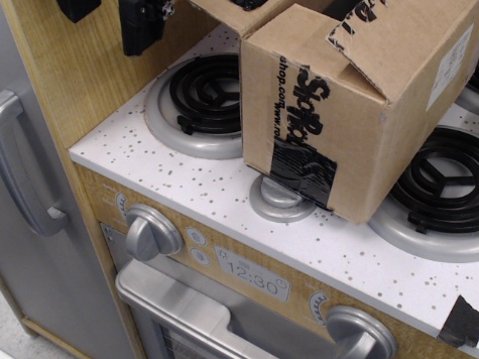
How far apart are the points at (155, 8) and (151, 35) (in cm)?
4.0
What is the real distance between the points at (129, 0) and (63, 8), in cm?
7.4
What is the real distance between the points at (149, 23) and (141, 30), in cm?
2.0
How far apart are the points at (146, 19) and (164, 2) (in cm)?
1.8
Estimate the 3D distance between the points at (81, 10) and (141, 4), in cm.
8.0
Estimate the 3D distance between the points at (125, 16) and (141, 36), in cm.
1.6
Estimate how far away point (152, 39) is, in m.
0.40
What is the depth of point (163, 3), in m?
0.36
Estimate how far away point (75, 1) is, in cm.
40.3
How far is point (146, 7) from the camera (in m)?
0.36
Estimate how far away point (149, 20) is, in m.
0.37
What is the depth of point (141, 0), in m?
0.35
